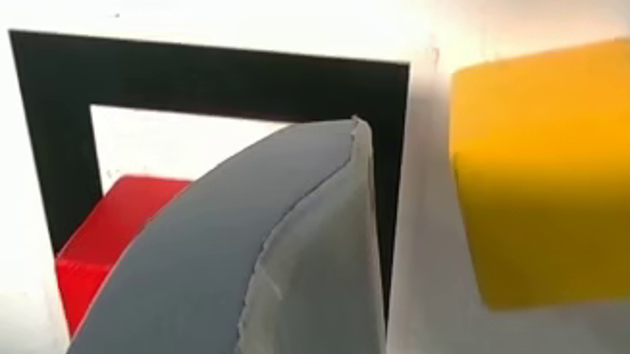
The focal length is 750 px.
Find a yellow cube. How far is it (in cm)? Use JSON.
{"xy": [565, 158], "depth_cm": 13.8}
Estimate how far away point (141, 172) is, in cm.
19.8
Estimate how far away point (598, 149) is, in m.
0.137
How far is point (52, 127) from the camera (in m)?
0.194
